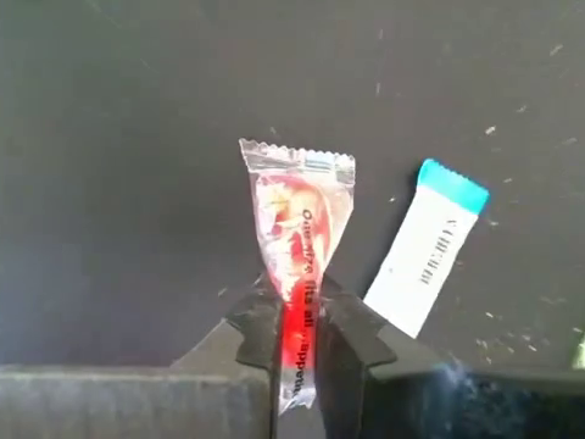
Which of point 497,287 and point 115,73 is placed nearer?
point 115,73

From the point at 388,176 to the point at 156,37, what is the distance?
0.110 metres

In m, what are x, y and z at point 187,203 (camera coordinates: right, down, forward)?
(-0.042, -0.007, 0.154)

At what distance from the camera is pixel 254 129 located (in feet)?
0.518

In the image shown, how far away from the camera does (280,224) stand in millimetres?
103

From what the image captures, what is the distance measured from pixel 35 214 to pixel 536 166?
0.725 feet

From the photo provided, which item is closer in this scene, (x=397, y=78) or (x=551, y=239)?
(x=397, y=78)

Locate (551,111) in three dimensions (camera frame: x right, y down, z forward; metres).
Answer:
(0.122, -0.051, 0.196)

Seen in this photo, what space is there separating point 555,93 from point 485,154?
0.150 feet

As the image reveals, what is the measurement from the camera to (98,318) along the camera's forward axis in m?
0.149

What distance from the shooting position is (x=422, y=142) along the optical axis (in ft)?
0.590

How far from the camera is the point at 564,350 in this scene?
0.711ft

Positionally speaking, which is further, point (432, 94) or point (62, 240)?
point (432, 94)

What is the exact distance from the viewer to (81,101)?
13.9 cm

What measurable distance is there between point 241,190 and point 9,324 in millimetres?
103

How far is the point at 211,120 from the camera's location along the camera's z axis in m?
0.153

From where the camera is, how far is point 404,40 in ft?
0.562

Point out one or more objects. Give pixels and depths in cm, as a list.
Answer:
- small candy [300, 207]: 10.4 cm
